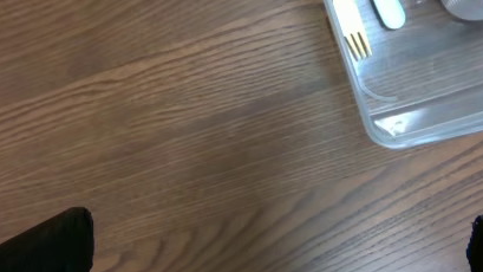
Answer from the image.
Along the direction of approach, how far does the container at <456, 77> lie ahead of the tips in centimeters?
~23.5 cm
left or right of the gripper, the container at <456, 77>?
right
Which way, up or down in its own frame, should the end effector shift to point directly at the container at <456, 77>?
down
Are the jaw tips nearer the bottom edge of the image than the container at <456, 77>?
yes
